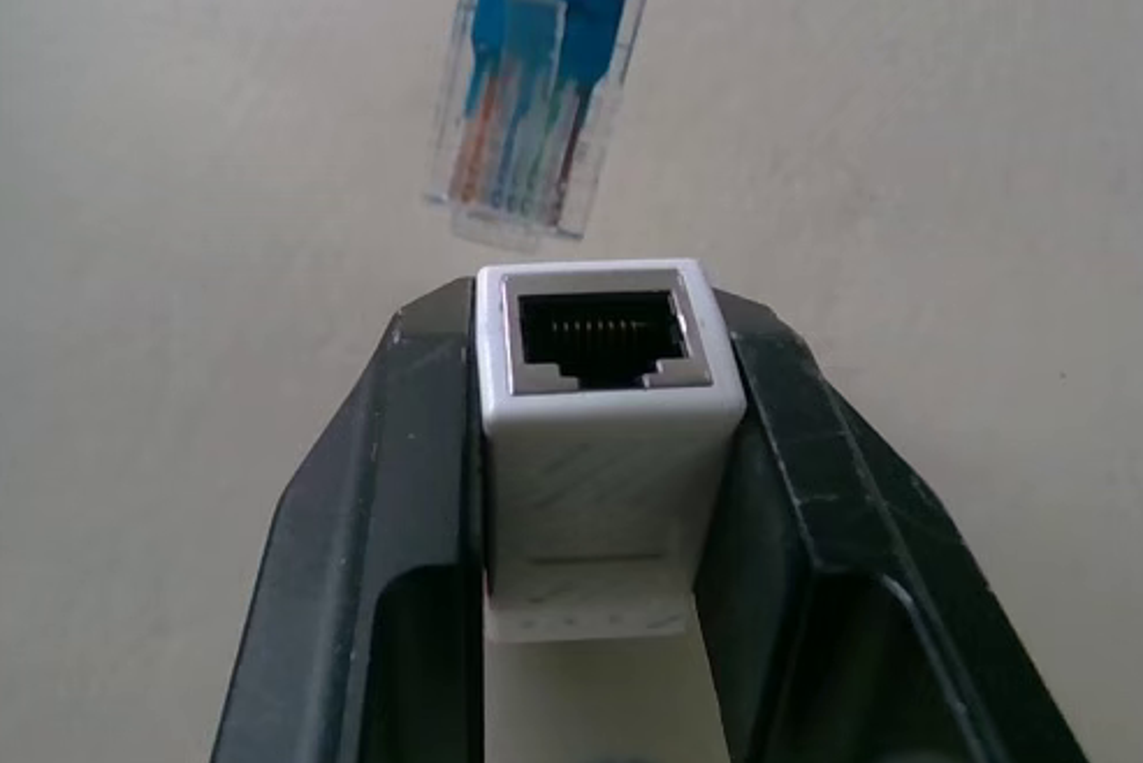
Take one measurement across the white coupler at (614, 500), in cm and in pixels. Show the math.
Physical size ≈ 3.5 cm
Endpoints: (606, 260), (619, 636)
Size in the image = √((619 - 606)² + (636 - 260)²) = 376 px
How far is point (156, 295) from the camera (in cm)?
11.1
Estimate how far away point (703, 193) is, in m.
0.12
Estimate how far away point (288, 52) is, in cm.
13.3
